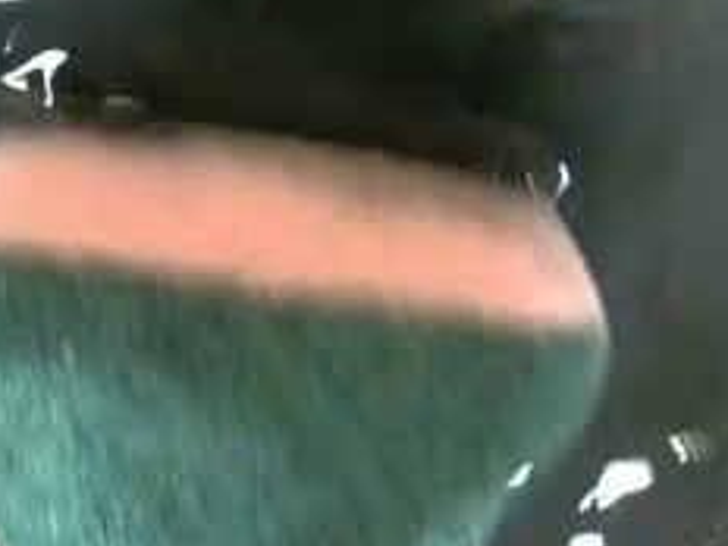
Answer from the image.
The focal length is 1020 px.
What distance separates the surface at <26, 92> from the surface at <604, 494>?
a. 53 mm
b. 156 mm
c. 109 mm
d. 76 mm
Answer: d
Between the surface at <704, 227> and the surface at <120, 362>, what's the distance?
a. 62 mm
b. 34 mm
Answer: a
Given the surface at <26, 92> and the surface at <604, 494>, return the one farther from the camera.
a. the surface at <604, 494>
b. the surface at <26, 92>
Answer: a
